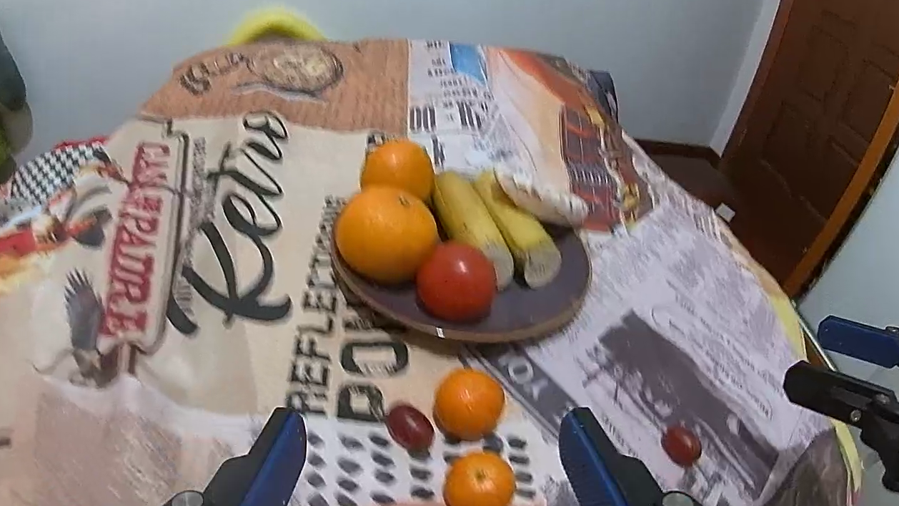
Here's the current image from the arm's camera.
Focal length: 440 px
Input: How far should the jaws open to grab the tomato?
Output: approximately 2 inches
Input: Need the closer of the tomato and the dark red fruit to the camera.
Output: the dark red fruit
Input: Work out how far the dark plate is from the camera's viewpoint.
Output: approximately 11 inches
